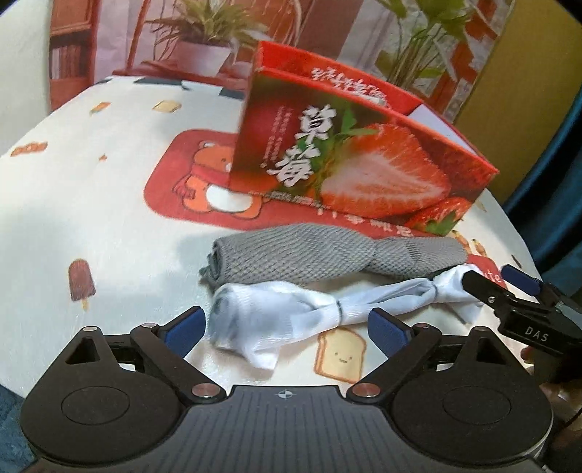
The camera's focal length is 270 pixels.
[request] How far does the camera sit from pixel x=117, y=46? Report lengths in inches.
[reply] 18.3 in
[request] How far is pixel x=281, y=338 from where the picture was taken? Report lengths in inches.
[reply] 6.2 in
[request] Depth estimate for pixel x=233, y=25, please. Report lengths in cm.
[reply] 47.9 cm
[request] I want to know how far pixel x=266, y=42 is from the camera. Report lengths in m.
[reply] 0.322 m
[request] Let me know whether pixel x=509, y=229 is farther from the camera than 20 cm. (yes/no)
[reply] yes
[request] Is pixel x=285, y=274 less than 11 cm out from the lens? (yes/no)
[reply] no
